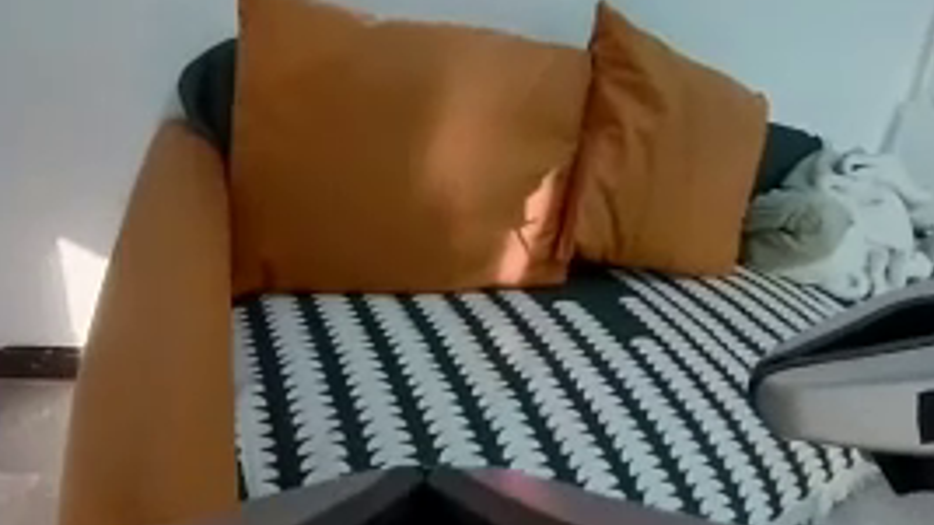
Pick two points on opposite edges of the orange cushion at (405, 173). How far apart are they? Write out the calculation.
Physical size ~ 32.4 cm
Edge pixels: (400, 289), (413, 23)
Size in pixels = sqrt((413 - 400)**2 + (289 - 23)**2) = 266 px
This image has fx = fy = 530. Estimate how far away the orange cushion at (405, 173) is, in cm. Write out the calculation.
Depth = focal length * physical size / size in pixels = 530 * 32.4 / 266 = 64.6 cm
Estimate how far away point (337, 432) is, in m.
0.48
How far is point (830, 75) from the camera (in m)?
1.05
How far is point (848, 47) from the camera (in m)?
1.02
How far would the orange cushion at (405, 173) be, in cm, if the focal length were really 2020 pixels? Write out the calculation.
Depth = focal length * physical size / size in pixels = 2020 * 32.4 / 266 = 246.0 cm
